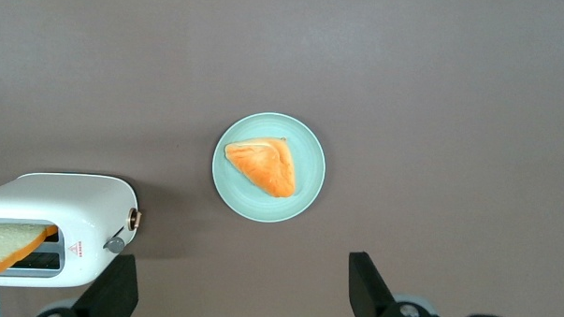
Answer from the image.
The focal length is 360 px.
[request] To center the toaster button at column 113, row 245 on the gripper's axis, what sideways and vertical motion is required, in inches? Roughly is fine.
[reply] Left 9 inches, down 7 inches.
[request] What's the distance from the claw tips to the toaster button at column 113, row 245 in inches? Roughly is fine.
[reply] Roughly 18 inches.
